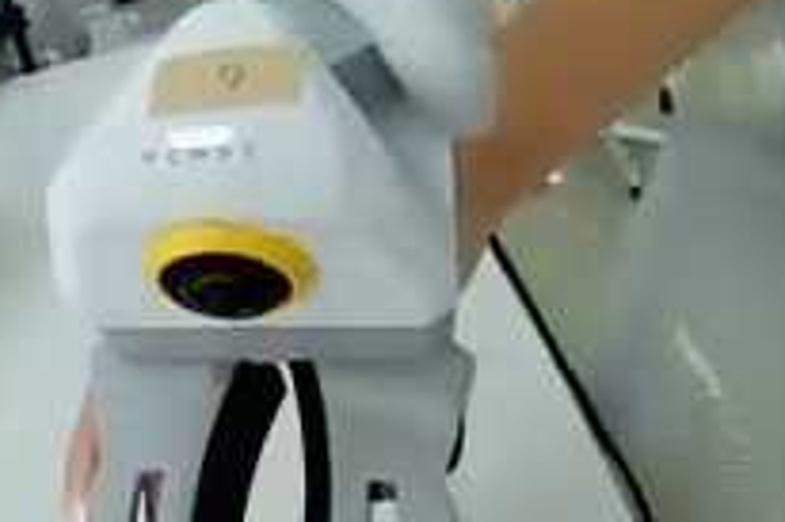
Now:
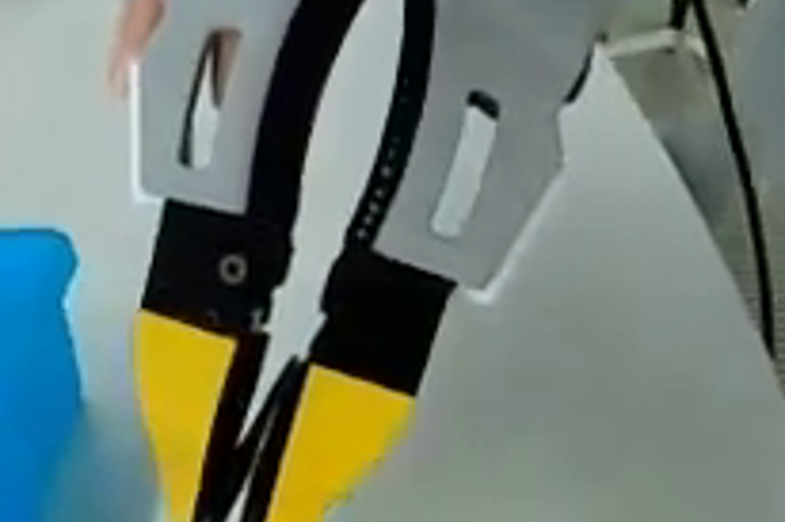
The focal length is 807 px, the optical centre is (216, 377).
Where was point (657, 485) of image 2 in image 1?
out of view
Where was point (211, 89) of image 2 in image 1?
moved
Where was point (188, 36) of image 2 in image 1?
moved
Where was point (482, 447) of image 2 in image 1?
out of view
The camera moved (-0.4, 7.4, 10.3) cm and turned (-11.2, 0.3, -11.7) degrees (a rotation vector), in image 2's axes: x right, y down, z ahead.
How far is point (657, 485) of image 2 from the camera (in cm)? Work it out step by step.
In image 1: out of view, so can't triangulate
Depth by eye ≈ 19.5 cm
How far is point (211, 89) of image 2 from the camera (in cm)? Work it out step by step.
In image 1: it moved, so can't triangulate
Depth by eye ≈ 14.4 cm
